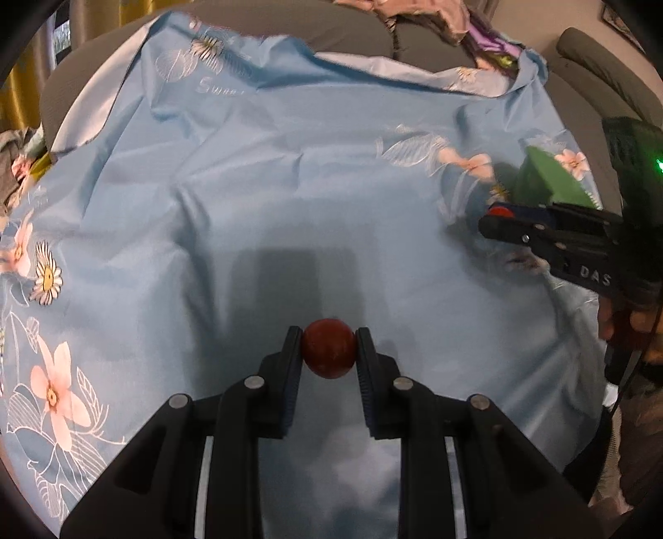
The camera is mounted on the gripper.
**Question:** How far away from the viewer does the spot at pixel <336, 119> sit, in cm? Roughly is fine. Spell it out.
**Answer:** Thirty centimetres

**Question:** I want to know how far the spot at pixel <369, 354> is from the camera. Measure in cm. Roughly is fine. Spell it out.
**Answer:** Nine centimetres

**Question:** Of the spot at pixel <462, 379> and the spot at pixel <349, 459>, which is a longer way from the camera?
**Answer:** The spot at pixel <462, 379>

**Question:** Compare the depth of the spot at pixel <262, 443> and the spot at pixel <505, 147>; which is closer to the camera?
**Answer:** The spot at pixel <262, 443>

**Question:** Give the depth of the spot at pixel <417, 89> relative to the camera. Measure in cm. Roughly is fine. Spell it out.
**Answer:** Forty-four centimetres

